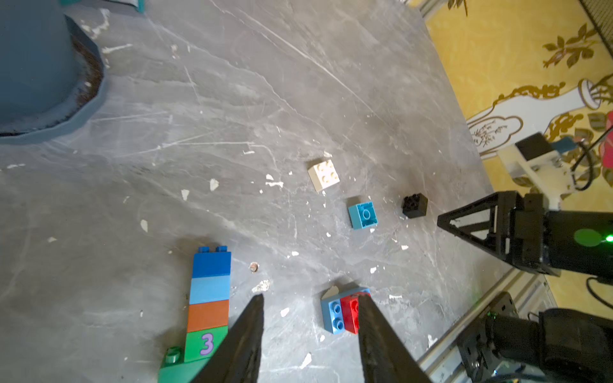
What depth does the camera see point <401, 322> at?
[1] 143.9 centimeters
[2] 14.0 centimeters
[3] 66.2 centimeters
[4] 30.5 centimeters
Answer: 4
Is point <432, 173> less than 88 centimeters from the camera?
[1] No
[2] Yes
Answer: 2
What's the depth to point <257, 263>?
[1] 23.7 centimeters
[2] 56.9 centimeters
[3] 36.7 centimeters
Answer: 1
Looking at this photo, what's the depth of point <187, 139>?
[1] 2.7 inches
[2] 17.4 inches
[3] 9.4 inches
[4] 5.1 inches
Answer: 3
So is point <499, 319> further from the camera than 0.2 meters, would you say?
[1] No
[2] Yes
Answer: 2
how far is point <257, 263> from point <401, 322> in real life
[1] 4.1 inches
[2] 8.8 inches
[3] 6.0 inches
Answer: 2
